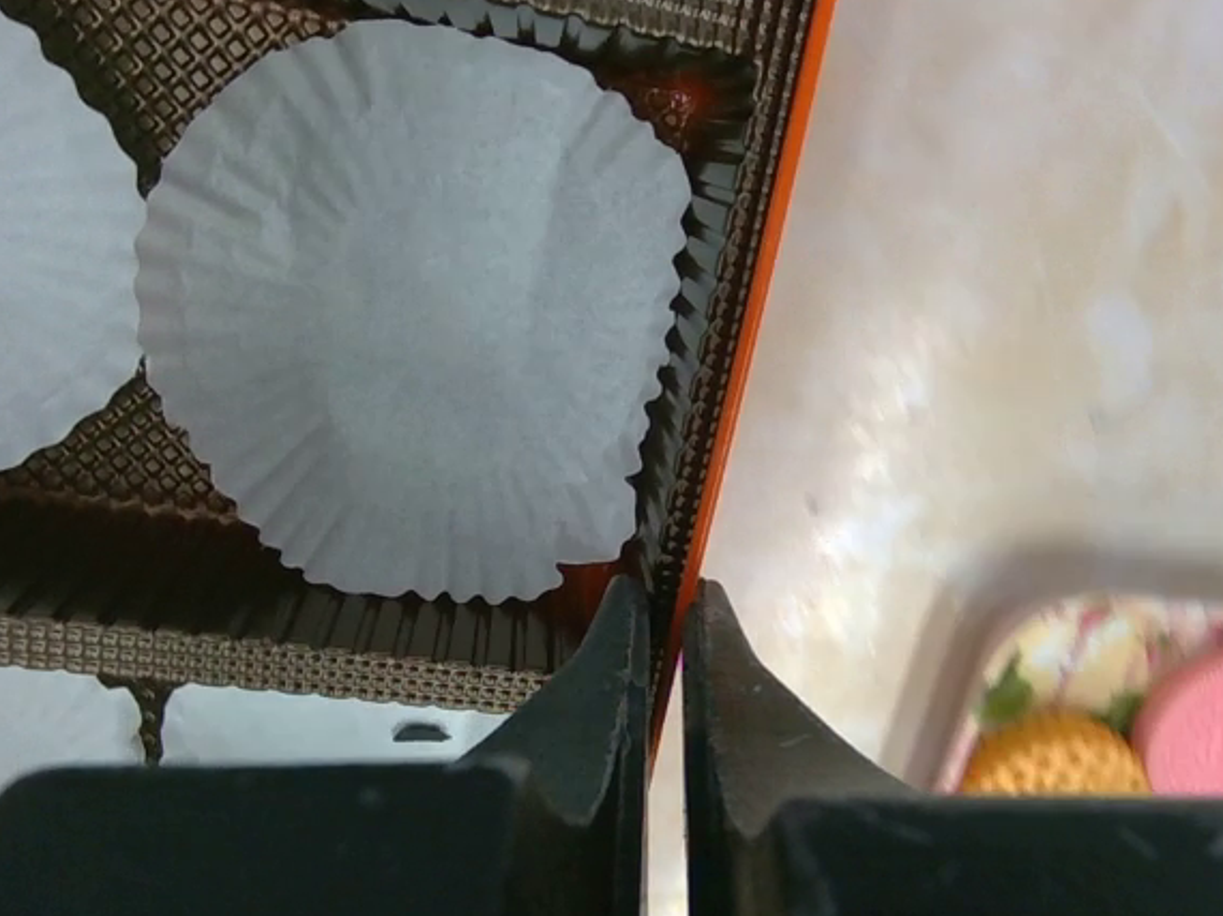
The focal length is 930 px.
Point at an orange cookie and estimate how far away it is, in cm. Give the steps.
Pixel: (1054, 756)
Edges: (973, 752), (1133, 752)
Size in pixels = 1133 - 973 = 160 px
Physical size ≈ 3.8 cm
Distance from the camera = focal length * physical size / size in pixels = 930 * 3.8 / 160 = 22.1 cm
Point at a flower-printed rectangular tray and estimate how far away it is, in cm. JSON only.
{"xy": [1080, 655], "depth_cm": 21.2}
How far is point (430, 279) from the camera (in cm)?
15.9
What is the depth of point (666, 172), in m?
0.15
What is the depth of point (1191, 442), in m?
0.20
